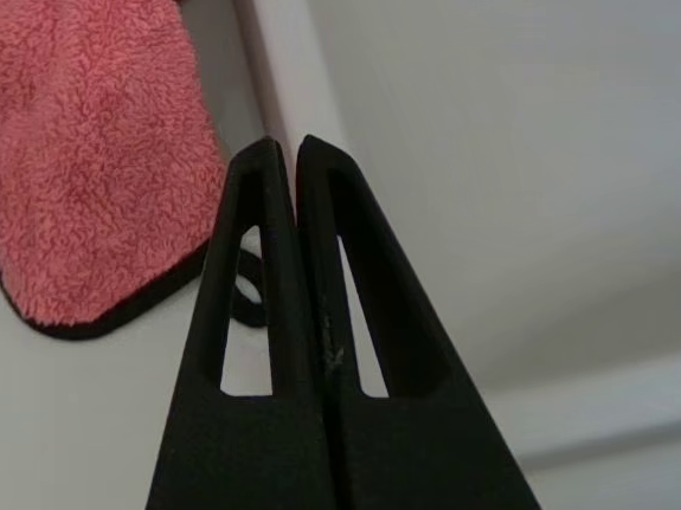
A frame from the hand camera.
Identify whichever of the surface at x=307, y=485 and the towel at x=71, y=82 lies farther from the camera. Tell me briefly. The towel at x=71, y=82 is more distant.
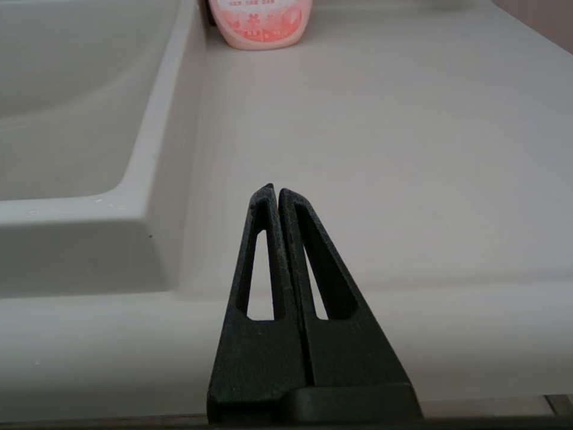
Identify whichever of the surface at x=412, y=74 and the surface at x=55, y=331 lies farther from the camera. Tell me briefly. The surface at x=412, y=74 is more distant.
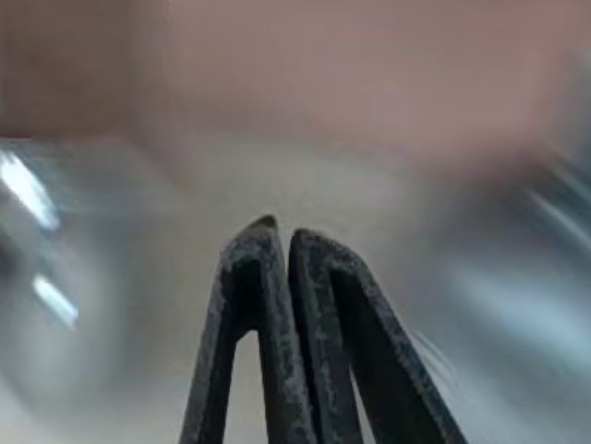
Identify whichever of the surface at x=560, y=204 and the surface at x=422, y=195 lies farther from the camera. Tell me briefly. The surface at x=422, y=195 is more distant.
